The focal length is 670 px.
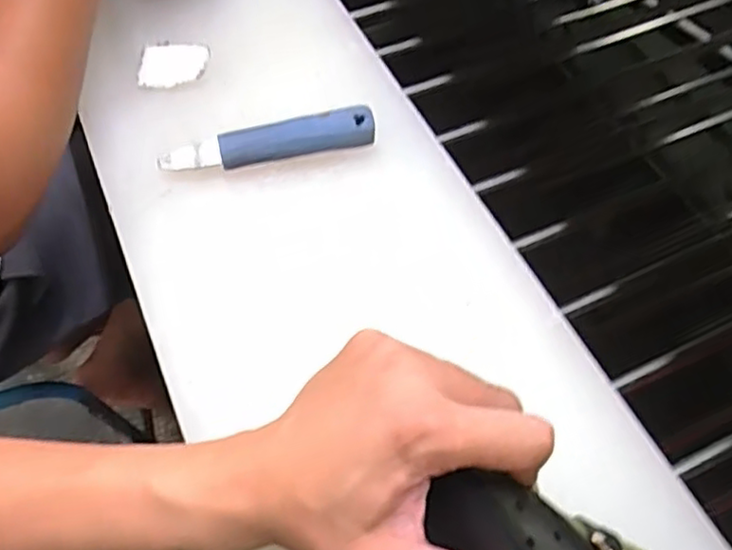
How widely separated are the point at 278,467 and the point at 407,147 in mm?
289

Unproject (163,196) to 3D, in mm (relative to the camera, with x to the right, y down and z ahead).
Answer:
(-148, -57, 492)

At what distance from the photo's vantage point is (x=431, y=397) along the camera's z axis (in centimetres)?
27.0

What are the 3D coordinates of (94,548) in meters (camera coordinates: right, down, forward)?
(-0.120, 0.121, 0.297)

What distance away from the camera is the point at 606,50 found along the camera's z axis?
3.203 ft

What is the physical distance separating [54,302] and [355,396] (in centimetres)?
45.3

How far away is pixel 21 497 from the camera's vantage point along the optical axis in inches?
11.85

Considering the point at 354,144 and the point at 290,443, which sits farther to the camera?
the point at 354,144

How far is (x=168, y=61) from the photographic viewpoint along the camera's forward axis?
0.553 m

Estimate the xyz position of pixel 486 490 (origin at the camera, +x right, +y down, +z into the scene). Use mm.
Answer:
(50, 90, 281)

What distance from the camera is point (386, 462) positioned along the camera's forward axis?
264mm

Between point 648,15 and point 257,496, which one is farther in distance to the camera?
point 648,15

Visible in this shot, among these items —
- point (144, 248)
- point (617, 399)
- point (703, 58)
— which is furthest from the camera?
point (703, 58)

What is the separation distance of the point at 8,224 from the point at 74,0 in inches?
6.96

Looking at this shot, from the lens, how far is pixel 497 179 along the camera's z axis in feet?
1.833

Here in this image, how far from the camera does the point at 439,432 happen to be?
0.856 feet

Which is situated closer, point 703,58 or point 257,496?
point 257,496

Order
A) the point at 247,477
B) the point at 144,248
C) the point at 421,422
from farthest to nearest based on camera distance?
the point at 144,248 → the point at 247,477 → the point at 421,422

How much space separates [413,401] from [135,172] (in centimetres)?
30.6

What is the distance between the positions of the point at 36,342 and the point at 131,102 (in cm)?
27.3

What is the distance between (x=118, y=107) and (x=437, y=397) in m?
0.375

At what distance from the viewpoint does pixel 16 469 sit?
0.312 metres

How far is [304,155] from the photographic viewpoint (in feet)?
1.629
